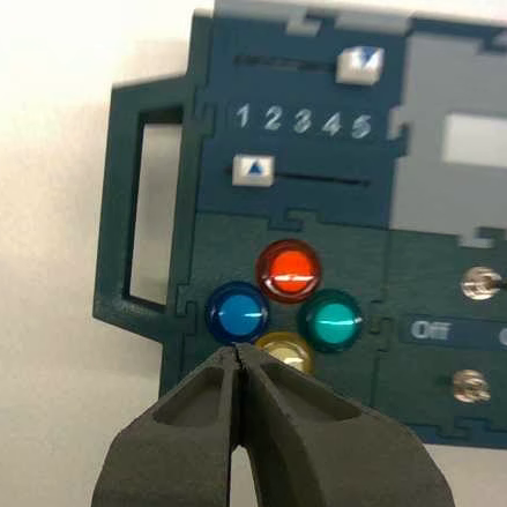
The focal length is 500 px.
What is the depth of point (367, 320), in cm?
25.6
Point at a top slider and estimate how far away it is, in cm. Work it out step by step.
Position in the image: (358, 64)
Opposite edges: (336, 65), (382, 65)
Apparent size = 382 - 336 = 46 px
True size ≈ 2.1 cm
Depth = focal length × true size / apparent size = 500 × 2.1 / 46 = 22.8 cm
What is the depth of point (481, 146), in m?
0.255
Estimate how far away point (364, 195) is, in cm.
25.3
